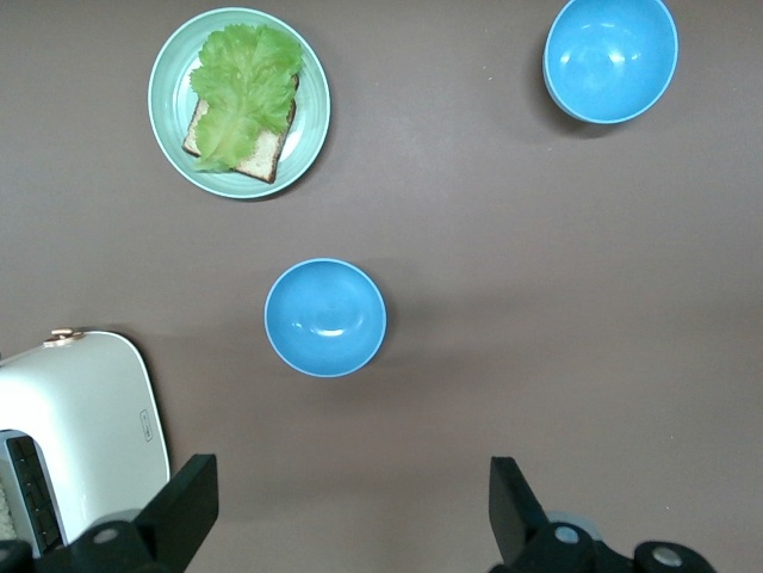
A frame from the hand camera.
I need to center on the blue bowl at pixel (x=324, y=307). Shift left or right? Answer in a sentence.

The blue bowl at pixel (x=324, y=307) is positioned to the gripper's left.

I need to center on the toaster. Shift left or right? Tell me briefly.

The toaster is positioned to the gripper's left.

Gripper-frame vertical error to the blue bowl at pixel (x=324, y=307)? (in inches) Answer in a sentence.

In the wrist camera image, the vertical offset of the blue bowl at pixel (x=324, y=307) from the gripper's pointing line is 0.4in up.

